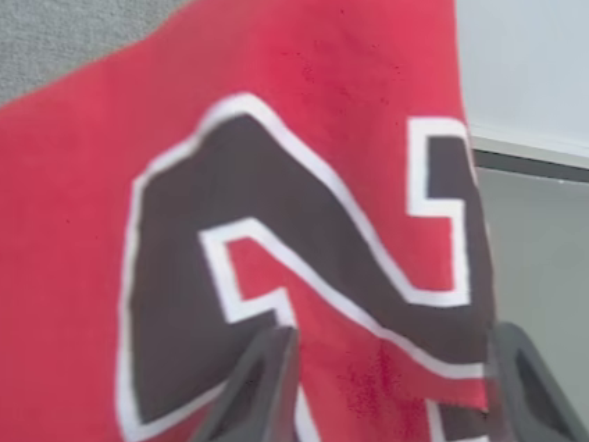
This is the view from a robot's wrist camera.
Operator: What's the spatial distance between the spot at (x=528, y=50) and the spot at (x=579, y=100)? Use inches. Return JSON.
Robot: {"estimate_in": 4.1}
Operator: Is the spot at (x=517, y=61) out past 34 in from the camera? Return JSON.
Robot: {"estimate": false}
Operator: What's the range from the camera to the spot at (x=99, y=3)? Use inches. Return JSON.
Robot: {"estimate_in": 10.0}
